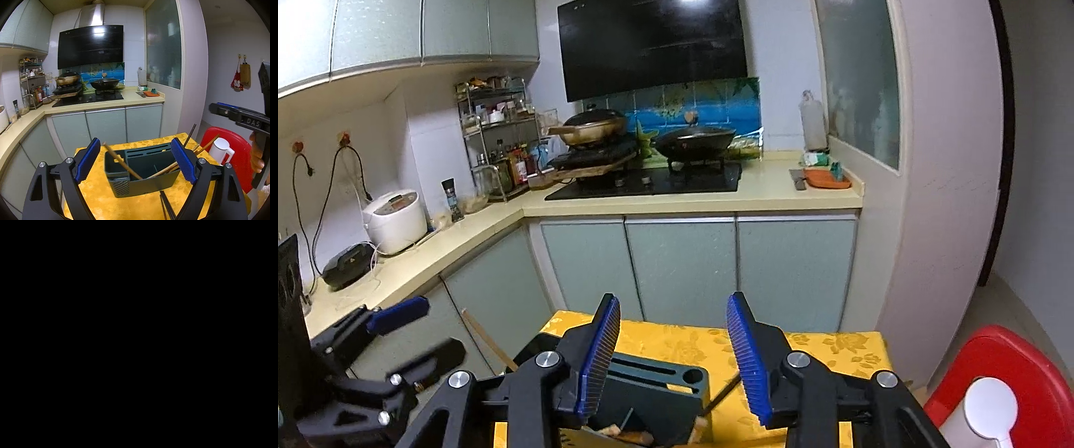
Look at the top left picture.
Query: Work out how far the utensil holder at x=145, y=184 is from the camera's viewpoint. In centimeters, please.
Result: 23.7 cm.
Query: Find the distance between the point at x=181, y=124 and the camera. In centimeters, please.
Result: 83.8 cm.
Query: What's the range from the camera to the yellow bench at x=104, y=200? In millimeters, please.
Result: 238 mm.
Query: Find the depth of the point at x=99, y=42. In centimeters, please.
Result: 102.0 cm.
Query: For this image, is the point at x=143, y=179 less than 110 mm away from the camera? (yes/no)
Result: No.
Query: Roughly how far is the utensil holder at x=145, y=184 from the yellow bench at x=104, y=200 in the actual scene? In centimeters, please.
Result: 15.8 cm.
